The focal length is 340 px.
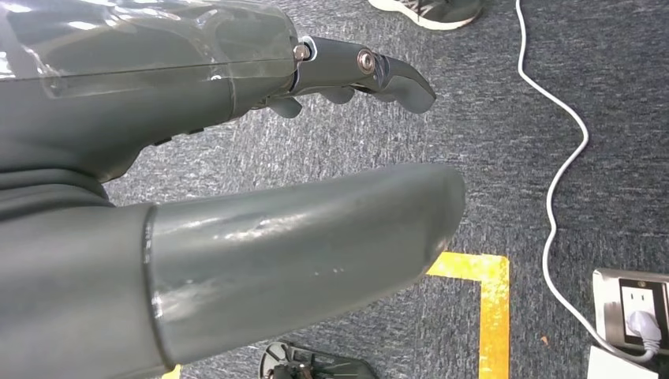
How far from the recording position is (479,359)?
1.772 ft

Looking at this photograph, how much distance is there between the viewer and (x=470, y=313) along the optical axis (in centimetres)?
56.2

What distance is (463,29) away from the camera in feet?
2.34

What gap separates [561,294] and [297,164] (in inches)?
21.39

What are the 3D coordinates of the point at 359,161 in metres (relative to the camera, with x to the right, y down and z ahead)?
(0.052, -0.064, 0.714)

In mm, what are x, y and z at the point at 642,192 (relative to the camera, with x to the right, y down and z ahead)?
(476, 0, 522)

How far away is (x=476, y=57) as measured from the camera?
2.246 feet

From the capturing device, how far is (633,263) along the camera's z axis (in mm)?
503

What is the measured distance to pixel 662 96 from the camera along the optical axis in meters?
0.55

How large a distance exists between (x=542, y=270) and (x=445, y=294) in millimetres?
157

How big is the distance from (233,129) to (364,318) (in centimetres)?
55.1

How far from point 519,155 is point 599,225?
164 mm

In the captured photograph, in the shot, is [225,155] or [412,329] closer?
[412,329]

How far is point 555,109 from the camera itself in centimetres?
60.2

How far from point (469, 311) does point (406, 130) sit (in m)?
0.36

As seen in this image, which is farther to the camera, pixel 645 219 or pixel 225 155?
pixel 225 155

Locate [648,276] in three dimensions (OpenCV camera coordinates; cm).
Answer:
(45.3, 12.2, 48.7)

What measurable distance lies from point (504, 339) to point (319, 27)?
782 mm

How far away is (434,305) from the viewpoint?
585 mm

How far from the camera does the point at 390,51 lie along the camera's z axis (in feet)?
2.49
